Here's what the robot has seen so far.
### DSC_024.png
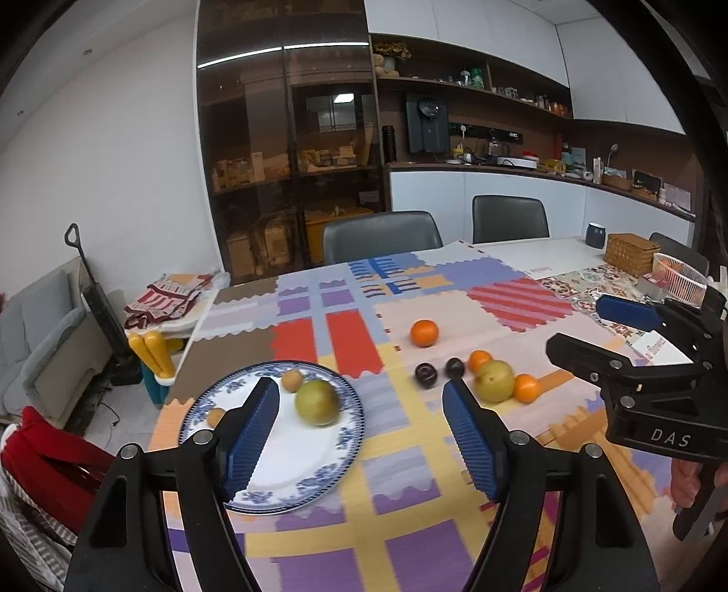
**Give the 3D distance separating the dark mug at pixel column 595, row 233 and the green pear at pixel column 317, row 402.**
111.3 cm

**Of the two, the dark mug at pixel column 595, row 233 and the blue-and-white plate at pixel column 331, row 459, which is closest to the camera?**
the blue-and-white plate

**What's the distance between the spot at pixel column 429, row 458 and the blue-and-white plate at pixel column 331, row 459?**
9.3 cm

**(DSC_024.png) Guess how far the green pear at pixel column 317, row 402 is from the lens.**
26.3 cm

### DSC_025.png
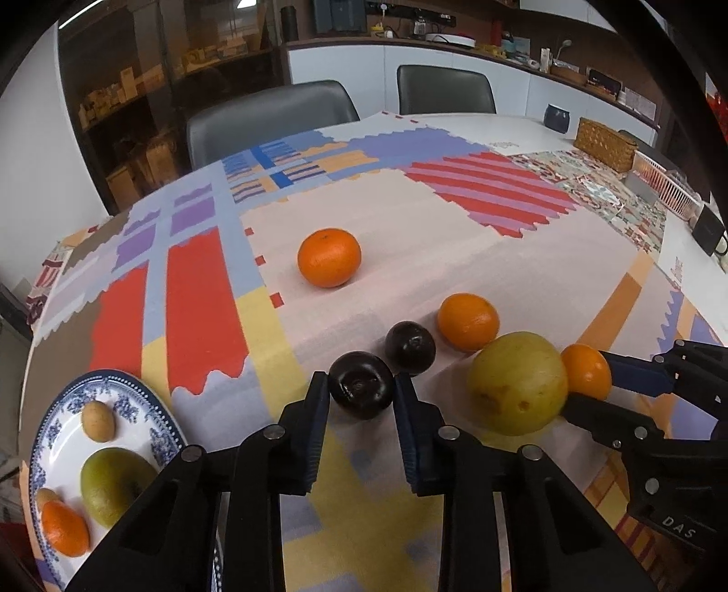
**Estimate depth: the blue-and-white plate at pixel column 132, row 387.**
12.6 cm

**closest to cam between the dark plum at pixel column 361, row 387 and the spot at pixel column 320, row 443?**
the spot at pixel column 320, row 443

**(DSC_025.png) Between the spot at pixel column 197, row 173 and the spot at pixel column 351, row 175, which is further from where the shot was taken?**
the spot at pixel column 197, row 173

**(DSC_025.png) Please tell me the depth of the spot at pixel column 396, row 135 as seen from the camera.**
41.2 cm

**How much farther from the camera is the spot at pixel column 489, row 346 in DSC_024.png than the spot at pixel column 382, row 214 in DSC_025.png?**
13.5 cm

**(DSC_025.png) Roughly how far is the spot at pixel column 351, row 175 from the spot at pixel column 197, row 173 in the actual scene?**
29.4 cm

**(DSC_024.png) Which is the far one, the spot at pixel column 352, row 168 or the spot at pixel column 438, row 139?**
the spot at pixel column 438, row 139

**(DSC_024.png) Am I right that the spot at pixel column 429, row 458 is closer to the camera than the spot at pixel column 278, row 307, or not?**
yes

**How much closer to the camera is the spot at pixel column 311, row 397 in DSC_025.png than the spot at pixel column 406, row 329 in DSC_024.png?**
33.9 cm

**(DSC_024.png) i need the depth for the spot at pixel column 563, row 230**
148.6 cm

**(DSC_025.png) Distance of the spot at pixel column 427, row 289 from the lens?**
18.1 cm

